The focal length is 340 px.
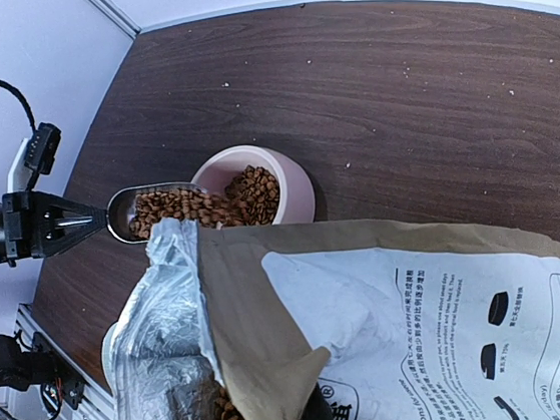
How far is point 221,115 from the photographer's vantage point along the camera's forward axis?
49.4 centimetres

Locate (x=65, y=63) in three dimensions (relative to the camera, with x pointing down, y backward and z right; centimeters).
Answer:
(-32.8, -61.8, -49.1)

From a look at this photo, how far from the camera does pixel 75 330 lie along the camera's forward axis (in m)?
0.506

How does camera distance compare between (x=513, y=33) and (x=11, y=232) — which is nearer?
(x=11, y=232)

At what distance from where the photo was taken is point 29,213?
0.275m

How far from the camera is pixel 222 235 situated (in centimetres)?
12.5

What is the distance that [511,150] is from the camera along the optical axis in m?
0.311

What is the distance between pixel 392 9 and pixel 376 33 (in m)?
0.057

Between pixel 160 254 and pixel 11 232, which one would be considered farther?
pixel 11 232

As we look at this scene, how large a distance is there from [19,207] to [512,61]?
0.584 meters

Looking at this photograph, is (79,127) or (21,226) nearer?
(21,226)

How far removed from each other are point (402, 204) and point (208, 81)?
1.226ft

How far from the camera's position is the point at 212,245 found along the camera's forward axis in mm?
119

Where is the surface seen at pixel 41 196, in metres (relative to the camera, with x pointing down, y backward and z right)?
(-0.011, -0.285, -0.241)

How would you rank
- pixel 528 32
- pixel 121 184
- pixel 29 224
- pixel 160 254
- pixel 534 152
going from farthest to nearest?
pixel 121 184, pixel 528 32, pixel 534 152, pixel 29 224, pixel 160 254

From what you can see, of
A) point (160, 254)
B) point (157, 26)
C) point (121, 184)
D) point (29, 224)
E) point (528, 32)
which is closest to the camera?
point (160, 254)

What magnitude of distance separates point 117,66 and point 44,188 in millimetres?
355

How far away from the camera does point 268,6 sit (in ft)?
1.763

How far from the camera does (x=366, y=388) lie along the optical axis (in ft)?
0.333

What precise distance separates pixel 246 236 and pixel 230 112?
395 mm

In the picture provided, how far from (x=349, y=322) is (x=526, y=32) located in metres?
0.469

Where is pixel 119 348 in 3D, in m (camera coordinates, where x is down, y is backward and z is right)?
(0.047, -0.099, -0.054)

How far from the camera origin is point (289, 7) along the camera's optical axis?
51.6 centimetres
